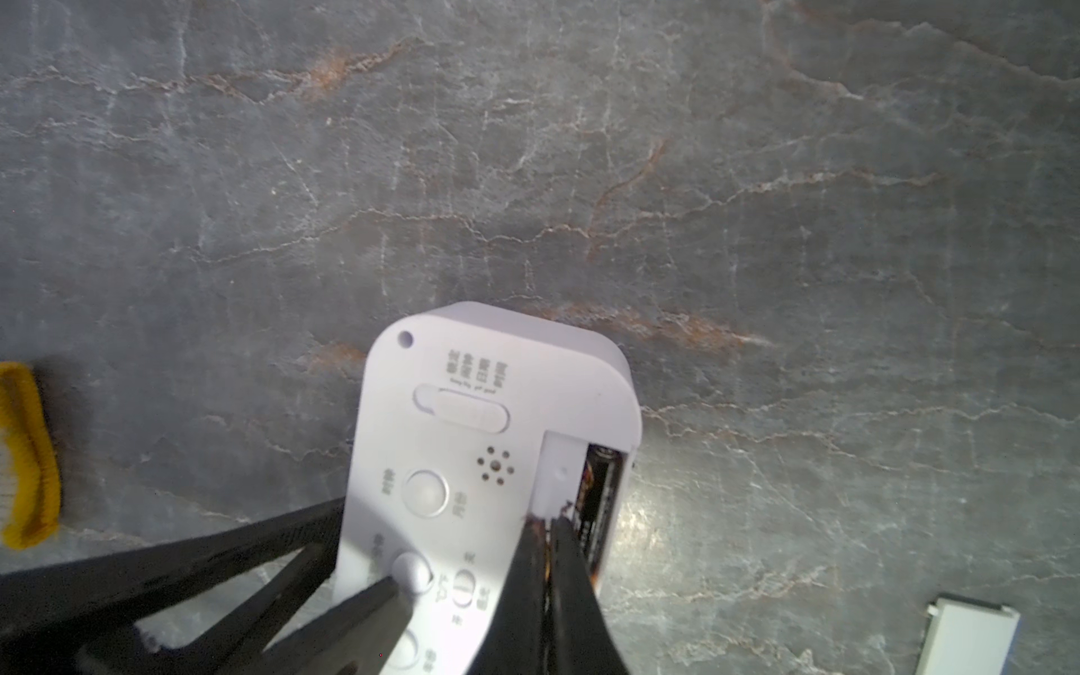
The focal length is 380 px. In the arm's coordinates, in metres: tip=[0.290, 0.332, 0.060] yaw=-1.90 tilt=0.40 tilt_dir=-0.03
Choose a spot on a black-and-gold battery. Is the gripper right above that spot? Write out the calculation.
Black-and-gold battery: at (599, 496)
Where the gripper would land: (561, 457)
Offset right in the image ≈ 0.013 m
Offset up in the image ≈ 0.011 m (as if seen from straight overhead; perspective puts the point's pixel below the landing spot)
Image right, in the arm's axes = (cos(yaw), sin(yaw)) = (cos(-1.90), sin(-1.90)) = (-0.323, -0.946)
Image up, in the arm's axes = (-sin(yaw), cos(yaw)) = (0.946, -0.323)
Move = offset right × image right + offset up × image up = 0.013 × (-0.323, -0.946) + 0.011 × (0.946, -0.323) = (0.006, -0.016) m
New position = tip + move = (0.290, 0.332) + (0.006, -0.016) = (0.296, 0.316) m
Distance to move = √(0.006² + (-0.016)²) = 0.017 m
Lined up (within 0.02 m)? 0.017 < 0.02, so yes
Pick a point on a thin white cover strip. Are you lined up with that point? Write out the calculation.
Thin white cover strip: at (969, 636)
Where the gripper would land: (561, 457)
Offset right in the image ≈ 0.144 m
Offset up in the image ≈ -0.053 m
Image right, in the arm's axes = (cos(yaw), sin(yaw)) = (cos(-1.90), sin(-1.90)) = (-0.323, -0.946)
Image up, in the arm's axes = (-sin(yaw), cos(yaw)) = (0.946, -0.323)
Move = offset right × image right + offset up × image up = 0.144 × (-0.323, -0.946) + (-0.053) × (0.946, -0.323) = (-0.097, -0.119) m
New position = tip + move = (0.290, 0.332) + (-0.097, -0.119) = (0.193, 0.213) m
Distance to move = √((-0.097)² + (-0.119)²) = 0.154 m
Lined up (within 0.02 m)? 0.154 ≥ 0.02, so no
